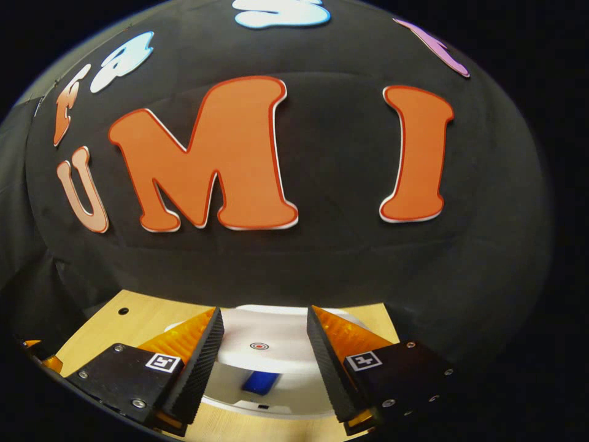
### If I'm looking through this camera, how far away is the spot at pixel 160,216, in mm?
The camera is 337 millimeters from the spot at pixel 160,216.

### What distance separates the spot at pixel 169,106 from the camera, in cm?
It's about 22.3 centimeters away.

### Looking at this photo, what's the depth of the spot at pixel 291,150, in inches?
Approximately 11.1 inches.

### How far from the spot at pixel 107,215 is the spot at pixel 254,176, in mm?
430 millimeters or so.

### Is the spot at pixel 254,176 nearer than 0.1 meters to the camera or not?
no

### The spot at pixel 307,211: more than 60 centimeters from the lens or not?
no

